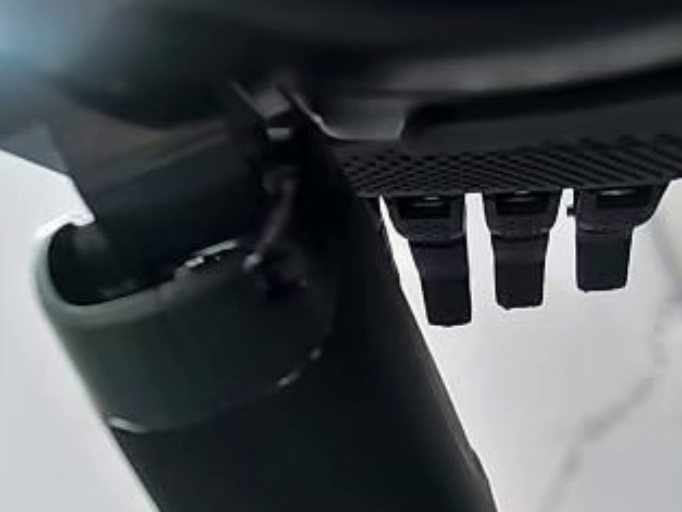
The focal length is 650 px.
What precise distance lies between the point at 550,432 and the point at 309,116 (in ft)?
1.624

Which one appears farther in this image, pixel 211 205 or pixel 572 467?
pixel 572 467

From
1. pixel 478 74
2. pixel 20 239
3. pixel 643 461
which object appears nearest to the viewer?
pixel 478 74

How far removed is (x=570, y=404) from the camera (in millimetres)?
499

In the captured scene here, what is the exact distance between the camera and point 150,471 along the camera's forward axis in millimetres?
63

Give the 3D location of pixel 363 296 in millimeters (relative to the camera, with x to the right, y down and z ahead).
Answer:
(2, 4, 63)

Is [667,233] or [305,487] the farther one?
[667,233]

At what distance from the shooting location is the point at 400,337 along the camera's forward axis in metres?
0.065

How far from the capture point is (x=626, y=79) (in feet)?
0.175

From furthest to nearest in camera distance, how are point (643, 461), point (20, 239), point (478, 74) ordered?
point (20, 239), point (643, 461), point (478, 74)

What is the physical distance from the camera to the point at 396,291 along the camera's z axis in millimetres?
67

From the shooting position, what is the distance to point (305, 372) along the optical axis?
0.196 ft

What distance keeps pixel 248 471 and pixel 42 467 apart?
65.6 cm

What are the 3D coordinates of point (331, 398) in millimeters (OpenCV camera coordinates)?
(-1, 13, 61)

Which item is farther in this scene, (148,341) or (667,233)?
(667,233)

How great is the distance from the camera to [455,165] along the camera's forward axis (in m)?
0.074

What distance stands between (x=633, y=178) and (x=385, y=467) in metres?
0.048

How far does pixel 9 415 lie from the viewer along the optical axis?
0.665 meters

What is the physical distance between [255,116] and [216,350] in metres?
0.020

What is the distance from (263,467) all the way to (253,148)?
0.029 meters

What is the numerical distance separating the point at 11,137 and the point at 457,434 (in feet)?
0.162

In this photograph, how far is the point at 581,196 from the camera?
0.126 m

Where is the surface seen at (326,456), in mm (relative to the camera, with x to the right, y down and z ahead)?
(-2, 19, 62)
